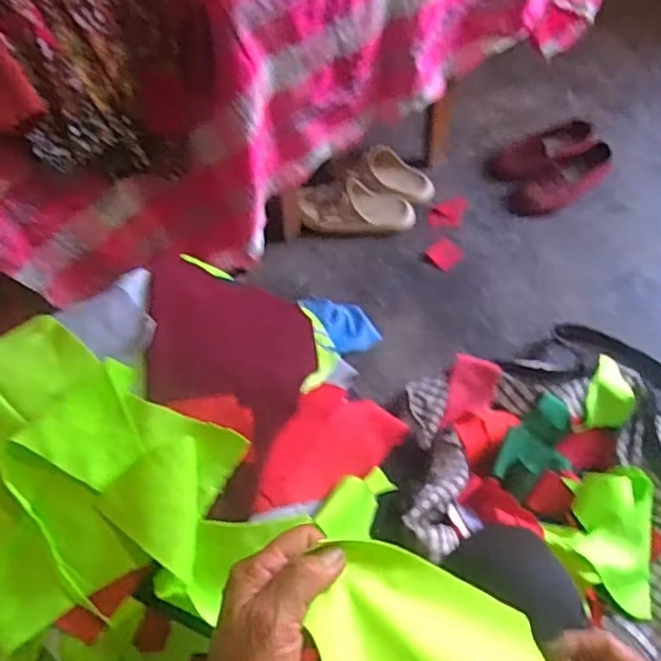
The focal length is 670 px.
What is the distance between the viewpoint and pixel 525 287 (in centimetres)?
119.6

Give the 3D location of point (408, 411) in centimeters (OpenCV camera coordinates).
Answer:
(11.5, 12.0, 98.1)

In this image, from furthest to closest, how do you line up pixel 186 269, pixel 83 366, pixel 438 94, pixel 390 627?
pixel 438 94, pixel 186 269, pixel 83 366, pixel 390 627

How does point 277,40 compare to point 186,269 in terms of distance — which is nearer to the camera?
point 186,269

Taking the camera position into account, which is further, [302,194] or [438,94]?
[302,194]

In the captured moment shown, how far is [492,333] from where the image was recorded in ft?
3.72

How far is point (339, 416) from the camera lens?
51.6 centimetres

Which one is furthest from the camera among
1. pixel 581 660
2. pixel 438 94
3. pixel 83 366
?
pixel 438 94

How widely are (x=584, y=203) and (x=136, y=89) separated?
908 millimetres

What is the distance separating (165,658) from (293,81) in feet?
2.20

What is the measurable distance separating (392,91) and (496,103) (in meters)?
0.65

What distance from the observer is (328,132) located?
3.117ft

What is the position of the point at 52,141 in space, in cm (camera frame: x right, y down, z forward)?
(-31.4, -21.4, 75.5)

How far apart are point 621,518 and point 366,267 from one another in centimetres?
59.8

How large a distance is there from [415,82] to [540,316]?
0.46 m

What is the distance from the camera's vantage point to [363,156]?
1261 mm

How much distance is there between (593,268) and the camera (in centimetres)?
125.5

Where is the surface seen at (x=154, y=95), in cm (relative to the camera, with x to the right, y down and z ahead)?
(-21.4, -28.5, 80.8)

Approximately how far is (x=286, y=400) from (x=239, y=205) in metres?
0.48

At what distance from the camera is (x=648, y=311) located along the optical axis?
1198mm

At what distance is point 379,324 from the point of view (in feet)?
3.77

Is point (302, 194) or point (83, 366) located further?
point (302, 194)

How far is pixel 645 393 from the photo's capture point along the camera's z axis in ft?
3.35
